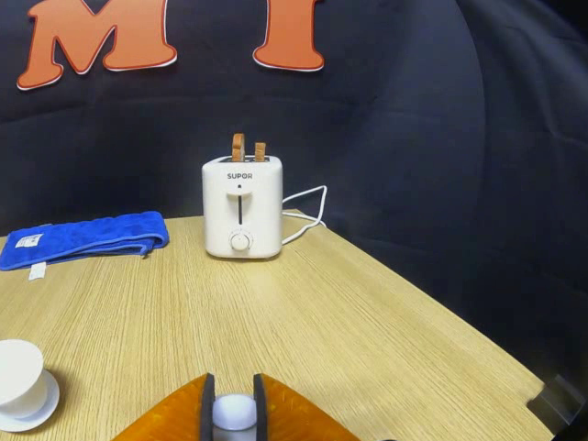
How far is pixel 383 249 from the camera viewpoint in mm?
800

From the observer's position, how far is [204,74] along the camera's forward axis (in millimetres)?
552

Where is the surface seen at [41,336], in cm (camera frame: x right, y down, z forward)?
(-27.1, 14.2, 20.8)

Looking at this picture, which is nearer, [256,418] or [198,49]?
[256,418]

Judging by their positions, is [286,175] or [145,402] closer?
[145,402]

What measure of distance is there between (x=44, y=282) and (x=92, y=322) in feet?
0.557

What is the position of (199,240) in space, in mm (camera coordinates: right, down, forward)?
(-184, 44, 551)

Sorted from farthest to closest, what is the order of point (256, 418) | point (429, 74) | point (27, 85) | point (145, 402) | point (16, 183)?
point (429, 74) → point (16, 183) → point (27, 85) → point (145, 402) → point (256, 418)

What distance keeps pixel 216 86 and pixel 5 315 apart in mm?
634

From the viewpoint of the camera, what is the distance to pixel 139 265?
427mm

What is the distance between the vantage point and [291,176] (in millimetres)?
745

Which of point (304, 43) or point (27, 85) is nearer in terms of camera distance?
point (27, 85)

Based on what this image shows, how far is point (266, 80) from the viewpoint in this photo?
611 millimetres

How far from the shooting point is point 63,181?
1.687ft

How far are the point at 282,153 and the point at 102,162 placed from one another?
427 mm

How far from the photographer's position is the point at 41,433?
0.094m

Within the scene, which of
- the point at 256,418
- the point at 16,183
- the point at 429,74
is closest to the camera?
the point at 256,418

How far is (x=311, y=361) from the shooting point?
240 millimetres

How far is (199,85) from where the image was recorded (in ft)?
1.839

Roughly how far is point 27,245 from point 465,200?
40.49 inches

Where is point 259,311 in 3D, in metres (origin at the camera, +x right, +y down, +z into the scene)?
(-0.038, 0.119, 0.323)

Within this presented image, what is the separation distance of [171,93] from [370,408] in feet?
2.235

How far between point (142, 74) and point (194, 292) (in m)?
0.524
